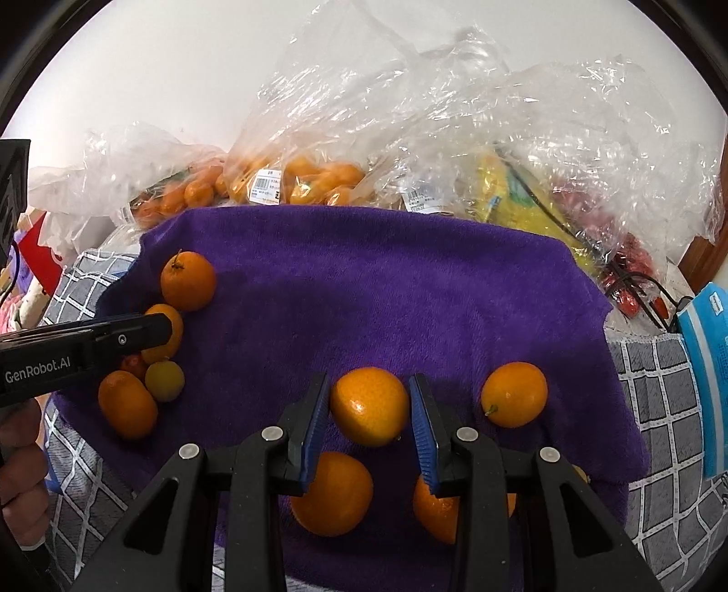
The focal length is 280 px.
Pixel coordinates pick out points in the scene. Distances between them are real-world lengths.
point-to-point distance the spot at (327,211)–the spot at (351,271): 5 cm
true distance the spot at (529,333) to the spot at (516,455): 11 cm
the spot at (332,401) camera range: 11 cm
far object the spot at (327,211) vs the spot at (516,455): the spot at (327,211)
